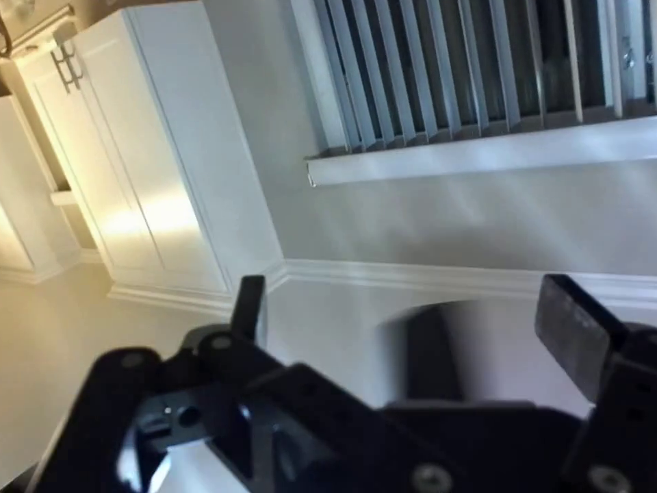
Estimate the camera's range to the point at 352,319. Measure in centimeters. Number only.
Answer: 170.5
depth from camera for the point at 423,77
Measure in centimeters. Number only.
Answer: 155.3
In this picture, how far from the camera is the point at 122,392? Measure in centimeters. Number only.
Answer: 9.7
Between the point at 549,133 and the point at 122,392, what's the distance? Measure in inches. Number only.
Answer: 57.1
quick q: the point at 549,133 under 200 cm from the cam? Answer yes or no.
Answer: Yes
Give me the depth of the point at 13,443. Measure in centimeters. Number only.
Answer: 148.6
